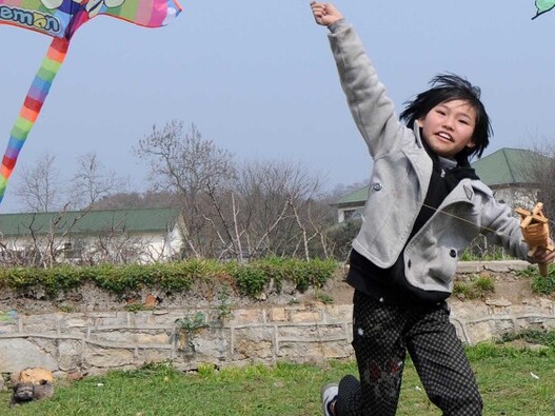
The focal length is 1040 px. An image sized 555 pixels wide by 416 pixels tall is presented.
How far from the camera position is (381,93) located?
417cm

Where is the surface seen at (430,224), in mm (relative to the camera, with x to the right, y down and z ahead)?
(578, 64, 3928)

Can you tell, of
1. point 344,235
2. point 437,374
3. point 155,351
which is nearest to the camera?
point 437,374

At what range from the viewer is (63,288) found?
9.97m

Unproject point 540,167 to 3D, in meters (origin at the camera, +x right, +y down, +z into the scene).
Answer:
(8.49, -1.29, 33.41)

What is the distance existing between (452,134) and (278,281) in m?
6.39

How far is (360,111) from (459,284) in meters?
6.95

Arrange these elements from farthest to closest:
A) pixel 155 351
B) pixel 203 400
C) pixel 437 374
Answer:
pixel 155 351
pixel 203 400
pixel 437 374

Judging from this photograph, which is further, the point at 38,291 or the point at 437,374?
the point at 38,291

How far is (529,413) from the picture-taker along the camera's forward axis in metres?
6.69

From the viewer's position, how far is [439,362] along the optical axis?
3957 mm

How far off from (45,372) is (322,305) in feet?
9.16

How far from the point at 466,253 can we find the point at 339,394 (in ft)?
29.7

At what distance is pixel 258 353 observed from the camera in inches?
397

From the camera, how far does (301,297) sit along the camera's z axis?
10.5 meters

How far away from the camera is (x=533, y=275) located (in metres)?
11.0

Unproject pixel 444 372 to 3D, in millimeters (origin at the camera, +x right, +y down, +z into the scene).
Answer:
(634, 621, 3944)

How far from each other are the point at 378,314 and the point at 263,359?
244 inches

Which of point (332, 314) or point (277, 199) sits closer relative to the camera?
point (332, 314)

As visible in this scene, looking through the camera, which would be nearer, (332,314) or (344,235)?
(332,314)

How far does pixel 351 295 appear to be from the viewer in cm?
1055

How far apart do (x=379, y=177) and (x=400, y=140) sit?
0.65 feet

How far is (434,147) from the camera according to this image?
13.6ft
